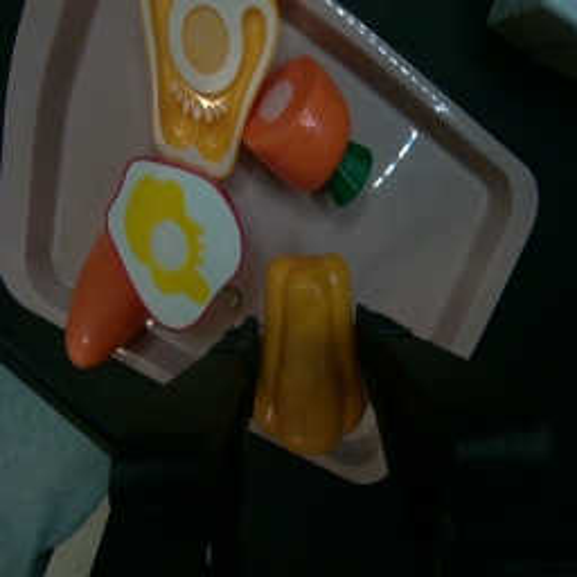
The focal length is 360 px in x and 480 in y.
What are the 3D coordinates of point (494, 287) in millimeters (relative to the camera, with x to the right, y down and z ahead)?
(116, 0, 200)

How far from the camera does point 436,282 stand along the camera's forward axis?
0.210m

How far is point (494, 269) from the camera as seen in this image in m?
0.198

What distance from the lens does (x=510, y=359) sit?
22.4 cm

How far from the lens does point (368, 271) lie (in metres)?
0.208

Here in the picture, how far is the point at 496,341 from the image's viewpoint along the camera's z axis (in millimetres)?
221

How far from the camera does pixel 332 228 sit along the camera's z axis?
7.93 inches

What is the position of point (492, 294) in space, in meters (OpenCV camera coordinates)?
(0.116, 0.003, 0.201)

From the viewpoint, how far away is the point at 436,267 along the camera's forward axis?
0.208 metres

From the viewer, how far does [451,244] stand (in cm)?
20.5

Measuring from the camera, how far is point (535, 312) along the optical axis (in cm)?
21.6
